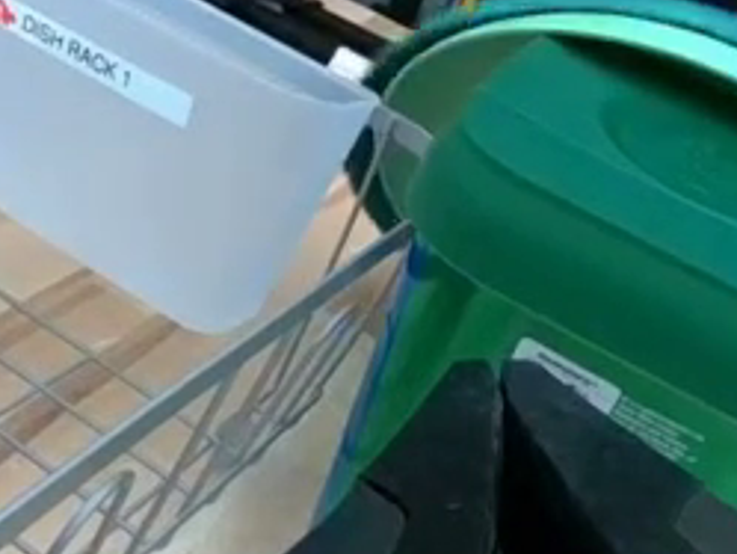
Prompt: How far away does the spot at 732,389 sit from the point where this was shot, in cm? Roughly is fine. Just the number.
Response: 23

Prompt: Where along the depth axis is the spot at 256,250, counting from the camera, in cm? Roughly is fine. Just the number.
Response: 37

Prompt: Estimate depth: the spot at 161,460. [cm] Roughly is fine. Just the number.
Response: 39

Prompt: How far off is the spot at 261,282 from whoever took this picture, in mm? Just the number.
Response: 380

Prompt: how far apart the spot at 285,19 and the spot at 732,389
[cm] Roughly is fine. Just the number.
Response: 67

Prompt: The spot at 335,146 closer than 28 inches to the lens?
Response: yes

